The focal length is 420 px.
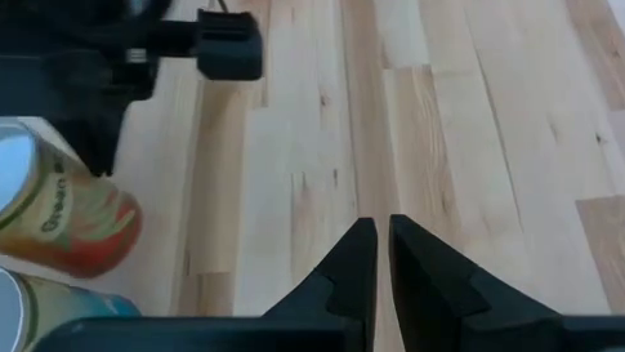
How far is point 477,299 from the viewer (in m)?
0.062

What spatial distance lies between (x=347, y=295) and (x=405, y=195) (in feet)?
0.909

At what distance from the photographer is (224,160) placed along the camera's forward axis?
37.8 centimetres

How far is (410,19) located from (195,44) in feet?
0.899

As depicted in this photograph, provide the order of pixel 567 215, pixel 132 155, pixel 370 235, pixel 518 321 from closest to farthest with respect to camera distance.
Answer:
pixel 518 321 → pixel 370 235 → pixel 567 215 → pixel 132 155

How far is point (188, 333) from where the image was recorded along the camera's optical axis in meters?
0.036

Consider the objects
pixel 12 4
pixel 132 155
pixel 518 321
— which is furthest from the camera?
pixel 132 155

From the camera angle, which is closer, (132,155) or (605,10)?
(132,155)

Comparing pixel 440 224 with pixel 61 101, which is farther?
pixel 440 224

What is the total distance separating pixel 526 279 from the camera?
289 millimetres

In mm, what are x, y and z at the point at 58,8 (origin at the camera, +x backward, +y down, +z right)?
(-151, -59, -90)

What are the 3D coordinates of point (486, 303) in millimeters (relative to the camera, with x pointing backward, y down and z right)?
(-61, 19, 26)

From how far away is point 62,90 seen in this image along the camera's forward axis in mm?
156

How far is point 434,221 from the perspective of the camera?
319 mm

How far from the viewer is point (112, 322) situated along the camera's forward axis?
0.121ft

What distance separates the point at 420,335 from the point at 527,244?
263 mm

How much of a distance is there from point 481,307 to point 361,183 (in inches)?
11.25

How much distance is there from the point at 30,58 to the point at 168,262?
182 millimetres

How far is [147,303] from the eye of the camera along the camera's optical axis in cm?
28.7

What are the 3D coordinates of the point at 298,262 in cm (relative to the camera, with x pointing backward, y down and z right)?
(-32.7, 6.6, -1.0)

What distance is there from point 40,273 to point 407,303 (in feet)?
1.021

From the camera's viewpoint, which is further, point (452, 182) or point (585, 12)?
point (585, 12)

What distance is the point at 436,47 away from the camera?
0.390 meters
